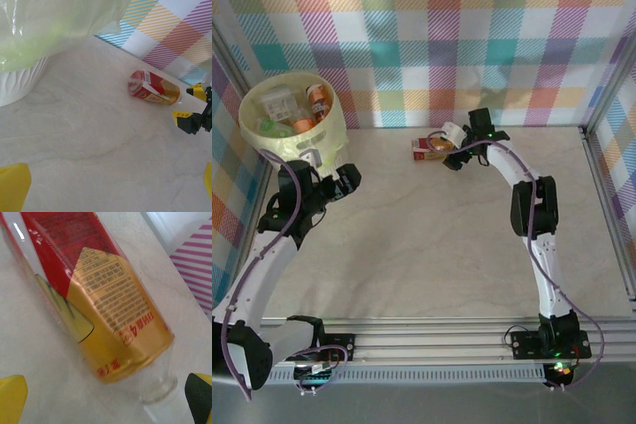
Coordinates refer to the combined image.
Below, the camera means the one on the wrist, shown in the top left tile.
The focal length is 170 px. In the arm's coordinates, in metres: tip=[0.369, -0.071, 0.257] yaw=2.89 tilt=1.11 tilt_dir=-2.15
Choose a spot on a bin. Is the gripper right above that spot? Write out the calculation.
Bin: at (29, 31)
Going straight down, the gripper lands at: (33, 199)
Error right in the picture ~ -0.065 m
Error up in the picture ~ 0.117 m
Picture right, in the arm's axes = (cos(yaw), sin(yaw)) = (cos(2.89), sin(2.89)) = (-0.969, 0.249)
Picture up, in the arm's axes = (-sin(yaw), cos(yaw)) = (-0.249, -0.969)
Move = error right * picture right + error up * picture up = -0.065 * (-0.969, 0.249) + 0.117 * (-0.249, -0.969) = (0.034, -0.130) m
Target = tip + move = (0.369, -0.071) + (0.034, -0.130) = (0.403, -0.201) m
Distance to move = sqrt(0.034**2 + (-0.130)**2) = 0.134 m
Lined up (within 0.02 m)? 0.134 >= 0.02, so no
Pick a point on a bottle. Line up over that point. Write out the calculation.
Bottle: at (153, 87)
Going straight down, the gripper lands at: (33, 199)
Error right in the picture ~ 0.216 m
Error up in the picture ~ 0.252 m
Picture right, in the arm's axes = (cos(yaw), sin(yaw)) = (cos(2.89), sin(2.89)) = (-0.969, 0.249)
Picture up, in the arm's axes = (-sin(yaw), cos(yaw)) = (-0.249, -0.969)
Move = error right * picture right + error up * picture up = 0.216 * (-0.969, 0.249) + 0.252 * (-0.249, -0.969) = (-0.272, -0.190) m
Target = tip + move = (0.369, -0.071) + (-0.272, -0.190) = (0.097, -0.261) m
Distance to move = sqrt((-0.272)**2 + (-0.190)**2) = 0.332 m
Lined up before moving (within 0.02 m)? 0.332 >= 0.02, so no
